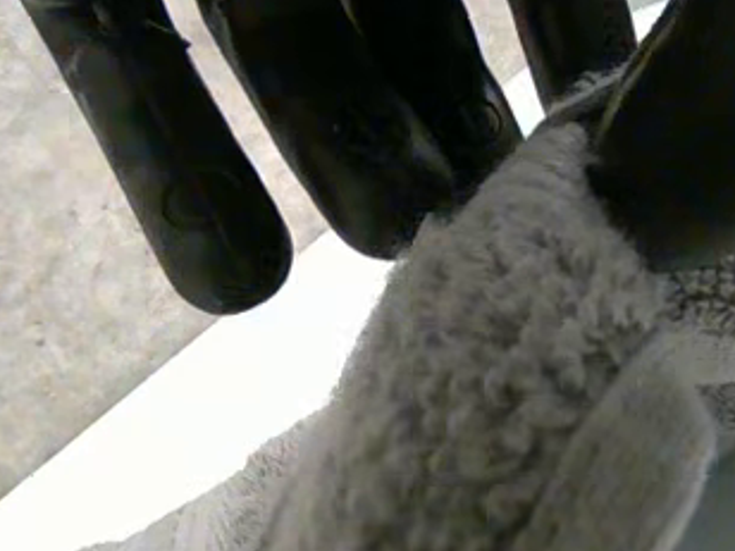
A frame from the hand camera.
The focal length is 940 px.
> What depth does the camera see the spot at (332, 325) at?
~52.1 cm.
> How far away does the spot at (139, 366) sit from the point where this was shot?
~59.6 cm.
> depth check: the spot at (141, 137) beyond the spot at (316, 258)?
No.
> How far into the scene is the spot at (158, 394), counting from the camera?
~55.6 cm.
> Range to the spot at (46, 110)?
~58.7 cm.
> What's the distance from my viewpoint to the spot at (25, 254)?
~56.6 cm.
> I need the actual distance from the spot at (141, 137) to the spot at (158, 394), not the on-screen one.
~44.7 cm.
